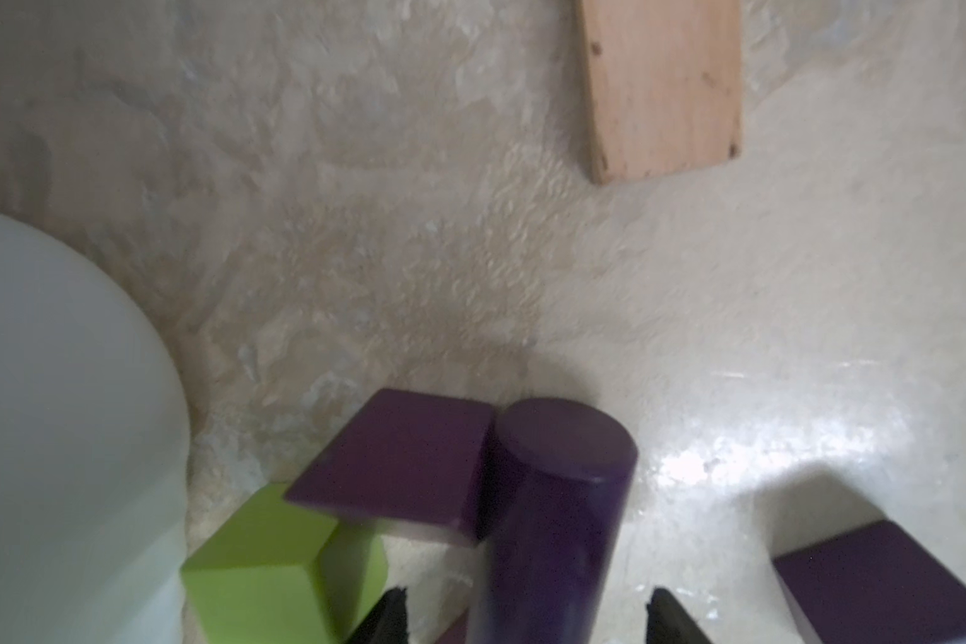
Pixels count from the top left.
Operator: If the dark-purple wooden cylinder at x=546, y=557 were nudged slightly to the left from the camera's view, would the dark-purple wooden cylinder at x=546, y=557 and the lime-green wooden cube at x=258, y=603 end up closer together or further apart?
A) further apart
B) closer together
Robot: B
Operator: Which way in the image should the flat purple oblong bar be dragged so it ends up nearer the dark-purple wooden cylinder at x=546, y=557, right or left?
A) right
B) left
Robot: A
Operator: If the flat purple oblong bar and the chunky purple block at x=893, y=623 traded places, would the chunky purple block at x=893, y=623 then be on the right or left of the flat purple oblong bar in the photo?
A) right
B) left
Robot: B
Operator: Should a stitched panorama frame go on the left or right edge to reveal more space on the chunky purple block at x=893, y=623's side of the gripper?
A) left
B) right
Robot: B
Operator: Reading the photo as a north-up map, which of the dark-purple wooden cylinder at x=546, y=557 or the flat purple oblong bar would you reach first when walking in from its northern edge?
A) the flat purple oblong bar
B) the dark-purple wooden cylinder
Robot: A
